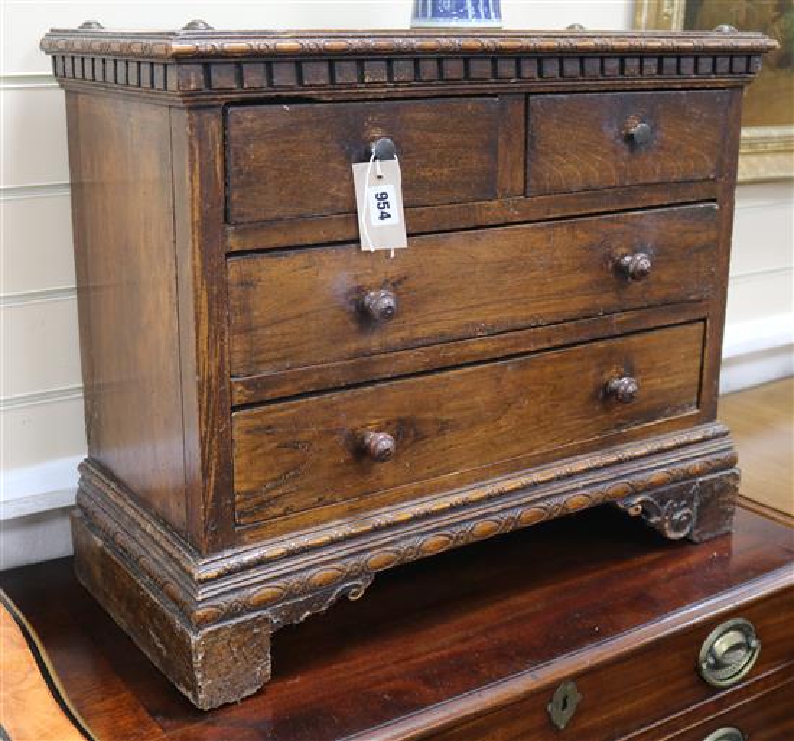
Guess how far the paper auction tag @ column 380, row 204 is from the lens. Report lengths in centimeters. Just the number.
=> 144.5
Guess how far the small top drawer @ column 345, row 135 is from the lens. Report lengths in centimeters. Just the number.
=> 141.9
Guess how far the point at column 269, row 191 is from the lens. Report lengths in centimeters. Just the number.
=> 139.4
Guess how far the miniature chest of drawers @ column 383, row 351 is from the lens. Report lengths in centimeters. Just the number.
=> 148.9
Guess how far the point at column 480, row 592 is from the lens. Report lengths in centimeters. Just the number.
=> 165.8
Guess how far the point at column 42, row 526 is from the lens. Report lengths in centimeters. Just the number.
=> 173.5
